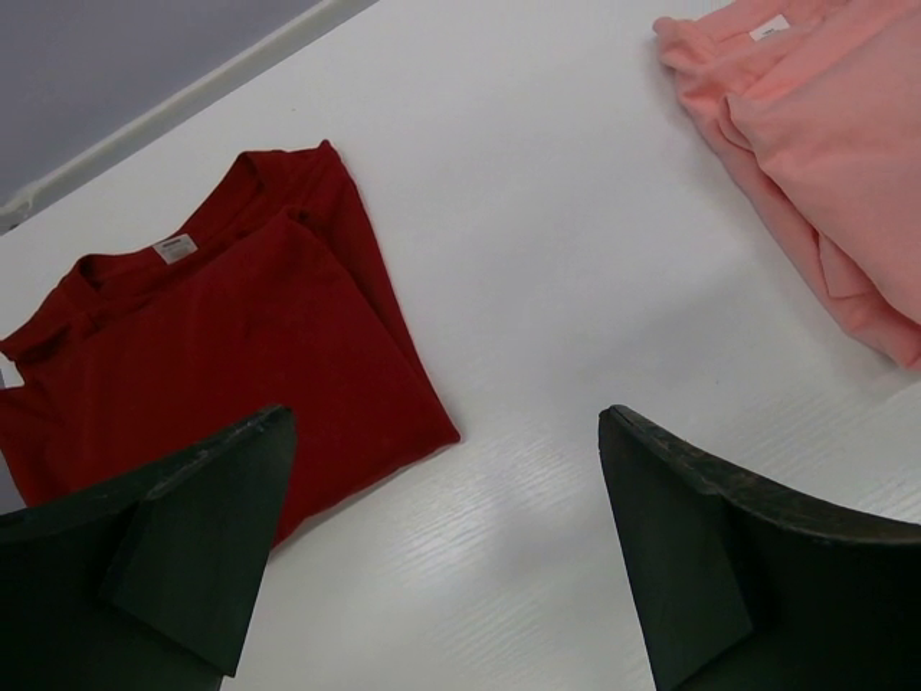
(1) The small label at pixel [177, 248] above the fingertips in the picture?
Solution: yes
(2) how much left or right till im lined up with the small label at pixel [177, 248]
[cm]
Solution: 20.2 to the left
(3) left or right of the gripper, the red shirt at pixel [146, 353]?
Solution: left
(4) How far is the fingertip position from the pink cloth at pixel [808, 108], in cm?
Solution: 30.7
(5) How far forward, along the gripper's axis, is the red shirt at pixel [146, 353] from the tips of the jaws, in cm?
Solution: 15.9
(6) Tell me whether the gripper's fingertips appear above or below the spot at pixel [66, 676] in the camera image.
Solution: above
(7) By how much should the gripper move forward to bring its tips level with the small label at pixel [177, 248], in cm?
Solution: 23.6
